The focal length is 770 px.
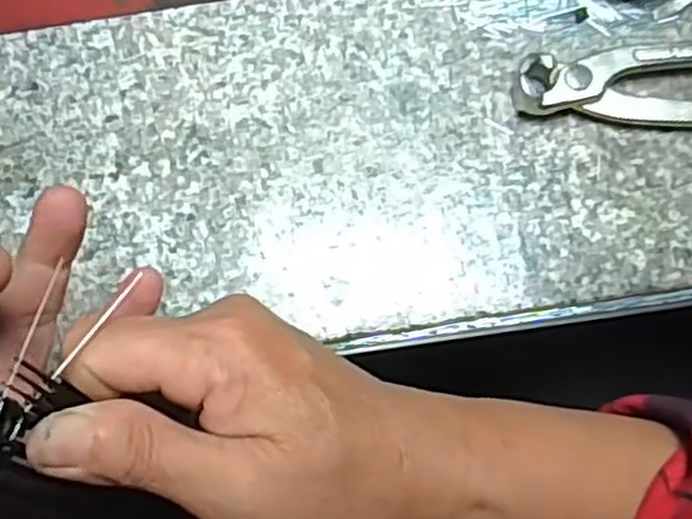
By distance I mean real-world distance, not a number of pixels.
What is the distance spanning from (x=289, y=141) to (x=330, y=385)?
155 millimetres

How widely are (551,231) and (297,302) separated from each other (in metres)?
0.11

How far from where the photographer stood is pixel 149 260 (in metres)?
0.33

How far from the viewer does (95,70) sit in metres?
0.34

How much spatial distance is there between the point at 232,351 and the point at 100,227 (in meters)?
0.15

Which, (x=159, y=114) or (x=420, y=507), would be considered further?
(x=159, y=114)

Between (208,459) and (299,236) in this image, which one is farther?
(299,236)

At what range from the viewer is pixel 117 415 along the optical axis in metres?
0.20

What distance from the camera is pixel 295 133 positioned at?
1.115 ft

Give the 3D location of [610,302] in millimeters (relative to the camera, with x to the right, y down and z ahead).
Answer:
(111, 18, 327)

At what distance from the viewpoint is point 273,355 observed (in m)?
0.21

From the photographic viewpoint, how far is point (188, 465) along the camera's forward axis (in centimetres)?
19.7

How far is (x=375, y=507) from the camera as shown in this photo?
0.21m

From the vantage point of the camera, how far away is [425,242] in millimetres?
330

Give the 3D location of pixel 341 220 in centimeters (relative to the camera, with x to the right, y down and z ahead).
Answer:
(-0.2, -1.7, 33.1)

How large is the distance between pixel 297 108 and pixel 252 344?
163 millimetres

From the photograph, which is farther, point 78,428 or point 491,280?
point 491,280

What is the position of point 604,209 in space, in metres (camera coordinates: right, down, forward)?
(0.111, -0.021, 0.334)

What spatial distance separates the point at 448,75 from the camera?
34.7 cm
